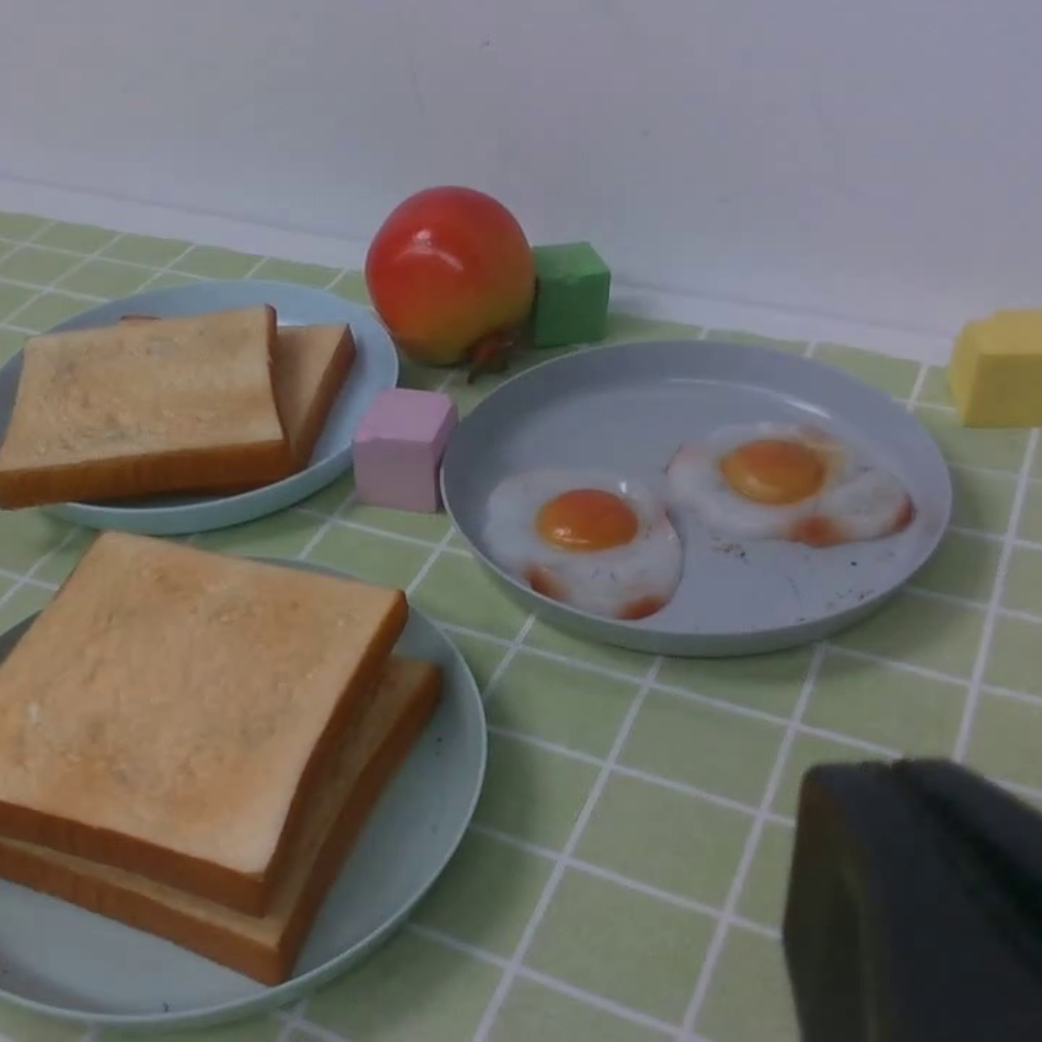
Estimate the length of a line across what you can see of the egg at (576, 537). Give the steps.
Physical size ≈ 7.7 cm
Opposite edges: (485, 515), (682, 564)
Size in pixels = √((682 - 485)² + (564 - 515)²) = 203 px
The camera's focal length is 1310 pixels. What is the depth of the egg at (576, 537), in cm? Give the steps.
Depth = focal length · physical size / size in pixels = 1310 · 7.7 / 203 = 49.7 cm
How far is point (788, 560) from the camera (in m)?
0.480
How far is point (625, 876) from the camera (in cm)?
38.4
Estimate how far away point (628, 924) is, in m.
0.372
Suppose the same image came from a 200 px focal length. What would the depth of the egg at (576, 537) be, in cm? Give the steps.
Depth = focal length · physical size / size in pixels = 200 · 7.7 / 203 = 7.6 cm
